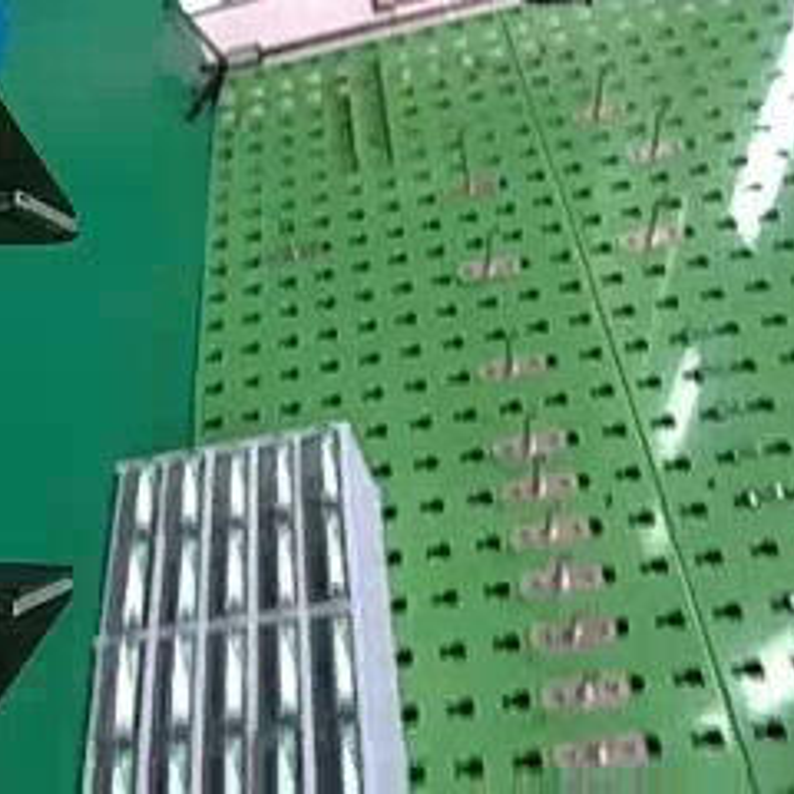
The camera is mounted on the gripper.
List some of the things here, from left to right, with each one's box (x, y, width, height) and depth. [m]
metal pegboard hook: [457, 129, 39, 69], 0.980 m
metal pegboard hook: [460, 225, 63, 60], 0.891 m
metal pegboard hook: [579, 63, 46, 63], 1.005 m
metal pegboard hook: [622, 195, 60, 60], 0.871 m
metal pegboard hook: [632, 93, 46, 72], 0.945 m

